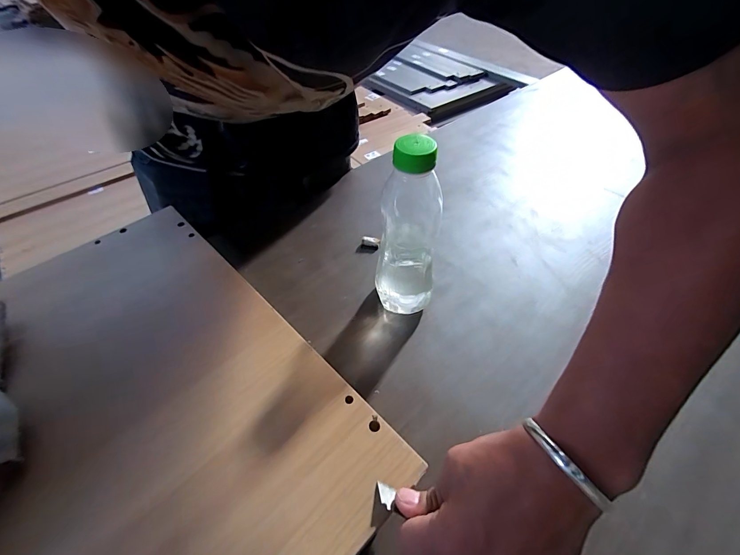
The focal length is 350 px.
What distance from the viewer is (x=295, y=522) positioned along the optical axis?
0.25 m

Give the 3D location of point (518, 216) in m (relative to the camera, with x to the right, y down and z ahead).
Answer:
(0.247, -0.101, 0.575)

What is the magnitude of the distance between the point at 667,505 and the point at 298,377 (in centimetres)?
34.9

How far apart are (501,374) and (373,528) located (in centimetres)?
22.1

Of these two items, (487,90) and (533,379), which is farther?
(487,90)

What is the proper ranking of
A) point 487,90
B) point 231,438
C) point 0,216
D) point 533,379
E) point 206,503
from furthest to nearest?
point 487,90 → point 0,216 → point 533,379 → point 231,438 → point 206,503

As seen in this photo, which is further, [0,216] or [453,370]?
[0,216]

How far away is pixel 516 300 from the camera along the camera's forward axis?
0.46m

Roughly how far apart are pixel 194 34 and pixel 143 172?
417 mm

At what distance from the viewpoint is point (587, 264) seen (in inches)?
19.80

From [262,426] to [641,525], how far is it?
1.119 ft

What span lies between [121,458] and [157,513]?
0.200ft

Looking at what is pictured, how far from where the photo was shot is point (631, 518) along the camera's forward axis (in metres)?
0.31

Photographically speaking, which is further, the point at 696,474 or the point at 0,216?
the point at 0,216

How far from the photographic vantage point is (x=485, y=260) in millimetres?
517

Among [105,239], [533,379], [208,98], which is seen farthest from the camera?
[105,239]

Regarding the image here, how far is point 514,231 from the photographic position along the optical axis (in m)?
0.55

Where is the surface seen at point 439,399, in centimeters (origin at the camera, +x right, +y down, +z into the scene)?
(7.7, 13.6, 38.7)

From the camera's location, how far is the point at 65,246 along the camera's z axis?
1402mm

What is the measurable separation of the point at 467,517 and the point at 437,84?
197.2cm

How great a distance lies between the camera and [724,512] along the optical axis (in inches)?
11.98

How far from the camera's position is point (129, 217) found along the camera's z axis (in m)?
1.64

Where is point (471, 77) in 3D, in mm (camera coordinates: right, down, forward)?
(528, -1039, 1805)
